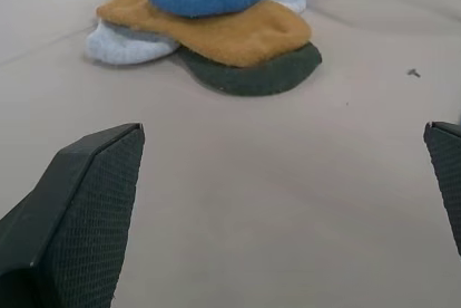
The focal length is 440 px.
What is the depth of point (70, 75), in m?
0.271
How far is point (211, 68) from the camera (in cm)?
26.3
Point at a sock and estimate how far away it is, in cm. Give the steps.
Pixel: (284, 73)
Edges: (191, 73), (314, 68)
Apparent size = sqrt((314 - 191)**2 + (73 - 68)**2) = 123 px
True size ~ 7.2 cm
Depth = focal length * true size / apparent size = 440 * 7.2 / 123 = 25.8 cm
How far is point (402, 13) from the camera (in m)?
0.302
